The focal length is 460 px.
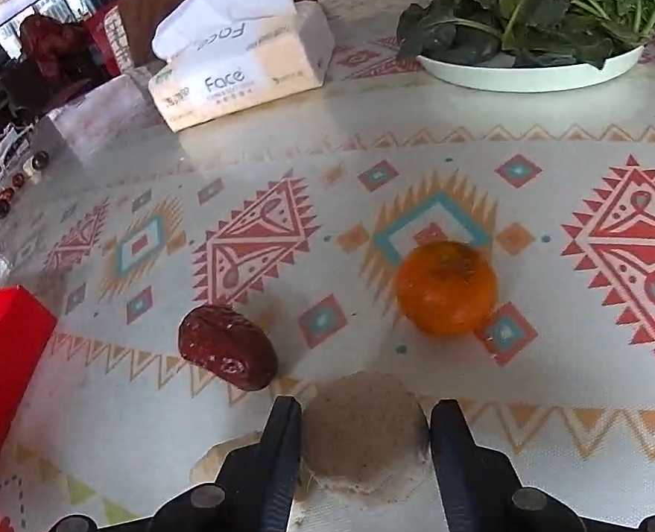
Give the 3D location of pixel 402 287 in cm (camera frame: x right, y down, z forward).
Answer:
(2.4, 0.7, 14.7)

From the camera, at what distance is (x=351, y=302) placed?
17.9cm

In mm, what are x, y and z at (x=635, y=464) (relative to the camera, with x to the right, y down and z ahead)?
(87, 56, 99)

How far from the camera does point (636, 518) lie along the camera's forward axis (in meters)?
0.089

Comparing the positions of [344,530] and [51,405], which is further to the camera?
[51,405]

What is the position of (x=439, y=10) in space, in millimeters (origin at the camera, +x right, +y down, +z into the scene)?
(68, -164, 253)

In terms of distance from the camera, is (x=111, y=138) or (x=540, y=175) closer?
(x=540, y=175)

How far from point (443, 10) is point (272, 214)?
0.168m

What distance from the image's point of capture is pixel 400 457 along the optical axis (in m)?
0.102

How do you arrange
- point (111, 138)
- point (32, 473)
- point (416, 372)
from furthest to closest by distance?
1. point (111, 138)
2. point (32, 473)
3. point (416, 372)

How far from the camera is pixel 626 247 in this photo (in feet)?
0.484

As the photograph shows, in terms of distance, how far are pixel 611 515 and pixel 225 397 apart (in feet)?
0.463

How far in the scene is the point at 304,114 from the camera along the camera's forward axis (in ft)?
1.007

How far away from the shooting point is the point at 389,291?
0.576 ft

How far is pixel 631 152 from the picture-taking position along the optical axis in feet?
0.582

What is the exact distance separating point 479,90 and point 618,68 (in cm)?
8.8

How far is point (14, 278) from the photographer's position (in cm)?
33.3

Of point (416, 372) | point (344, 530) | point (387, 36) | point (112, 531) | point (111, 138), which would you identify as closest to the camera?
point (112, 531)

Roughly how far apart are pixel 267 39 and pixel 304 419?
27.8 centimetres

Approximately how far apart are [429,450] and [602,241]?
109 mm

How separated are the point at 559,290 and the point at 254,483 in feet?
0.403

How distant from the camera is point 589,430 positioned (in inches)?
4.43

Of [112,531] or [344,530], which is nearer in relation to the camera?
[112,531]
